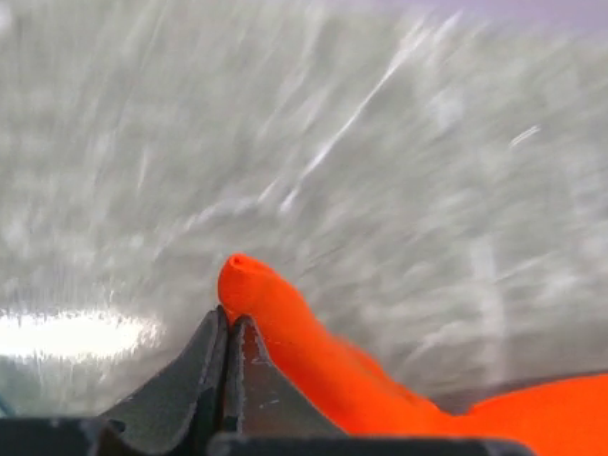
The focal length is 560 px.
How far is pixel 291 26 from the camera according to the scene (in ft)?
1.31

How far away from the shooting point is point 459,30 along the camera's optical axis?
1.436ft

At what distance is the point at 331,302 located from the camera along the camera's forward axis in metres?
0.36

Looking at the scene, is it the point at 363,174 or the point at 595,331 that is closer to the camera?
the point at 363,174

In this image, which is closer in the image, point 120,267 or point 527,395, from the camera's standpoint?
point 120,267

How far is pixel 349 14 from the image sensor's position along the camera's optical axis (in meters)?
0.41

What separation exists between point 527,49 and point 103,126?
32.5 cm

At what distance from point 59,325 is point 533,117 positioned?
367mm

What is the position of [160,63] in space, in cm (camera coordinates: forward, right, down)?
(36.5, -9.5, -10.8)

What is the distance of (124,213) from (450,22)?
11.09 inches

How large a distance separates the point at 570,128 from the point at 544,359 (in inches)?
7.00

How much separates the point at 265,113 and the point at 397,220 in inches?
4.54

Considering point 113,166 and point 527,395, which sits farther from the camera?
point 527,395

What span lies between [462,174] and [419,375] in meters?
0.15

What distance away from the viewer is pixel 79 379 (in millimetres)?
309

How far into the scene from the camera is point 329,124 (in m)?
0.39

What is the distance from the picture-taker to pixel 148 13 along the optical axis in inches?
14.59

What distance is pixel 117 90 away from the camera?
13.91 inches

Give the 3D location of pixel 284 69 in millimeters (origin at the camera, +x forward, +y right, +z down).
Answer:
(390, -14, -109)

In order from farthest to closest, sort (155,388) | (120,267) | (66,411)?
(120,267) > (66,411) > (155,388)

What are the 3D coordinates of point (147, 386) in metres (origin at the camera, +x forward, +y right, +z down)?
(0.090, -0.026, 0.027)

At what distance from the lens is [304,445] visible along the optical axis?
0.03m

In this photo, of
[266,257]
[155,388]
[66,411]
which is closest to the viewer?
[155,388]
